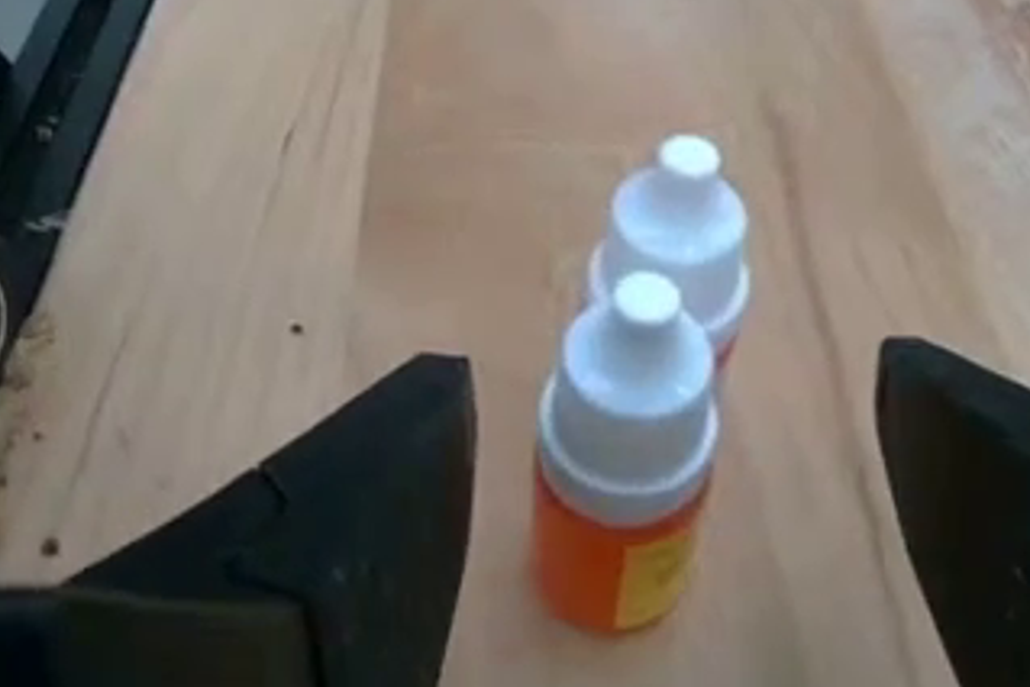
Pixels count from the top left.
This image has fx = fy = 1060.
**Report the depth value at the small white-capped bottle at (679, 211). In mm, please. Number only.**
105

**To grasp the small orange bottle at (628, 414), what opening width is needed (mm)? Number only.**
16

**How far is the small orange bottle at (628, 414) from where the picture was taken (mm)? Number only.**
93

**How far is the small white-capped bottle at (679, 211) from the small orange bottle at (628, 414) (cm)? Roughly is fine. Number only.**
2

